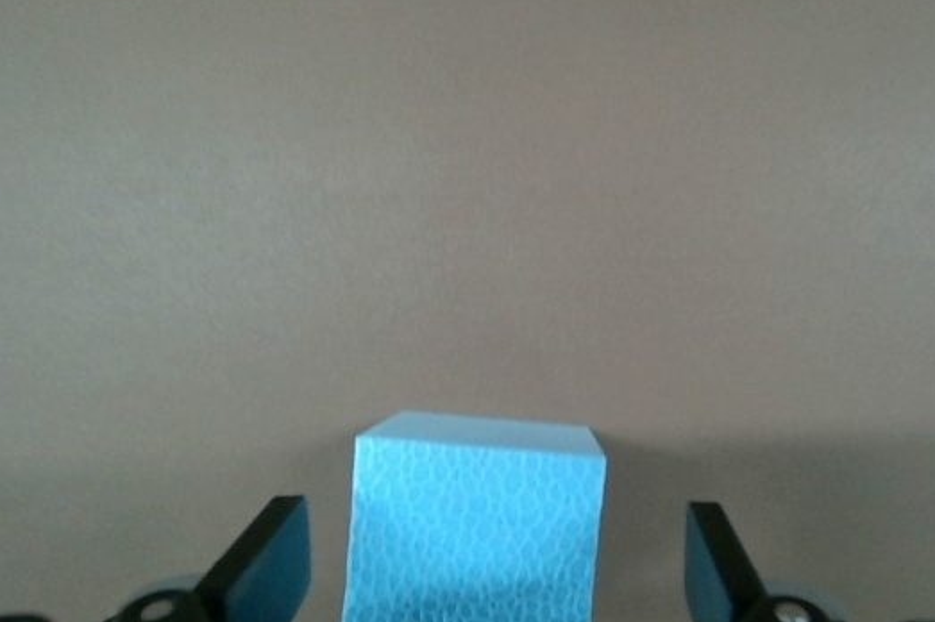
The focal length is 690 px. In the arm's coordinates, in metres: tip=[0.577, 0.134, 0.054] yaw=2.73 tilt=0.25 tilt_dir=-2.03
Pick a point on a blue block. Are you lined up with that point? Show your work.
Blue block: pixel (474, 544)
Spot straight below the gripper: (502, 520)
Offset right in the picture ~ -0.005 m
Offset up in the picture ~ -0.002 m
Picture right, in the arm's axes = (cos(yaw), sin(yaw)) = (cos(2.73), sin(2.73)) = (-0.916, 0.400)
Picture up, in the arm's axes = (-sin(yaw), cos(yaw)) = (-0.400, -0.916)
Move = offset right * picture right + offset up * picture up = -0.005 * (-0.916, 0.400) + (-0.002) * (-0.400, -0.916) = (0.005, 0.000) m
New position = tip + move = (0.577, 0.134) + (0.005, 0.000) = (0.582, 0.134) m
Distance to move = sqrt(0.005**2 + 0.000**2) = 0.005 m
Lined up (within 0.02 m)? 0.005 < 0.02, so yes
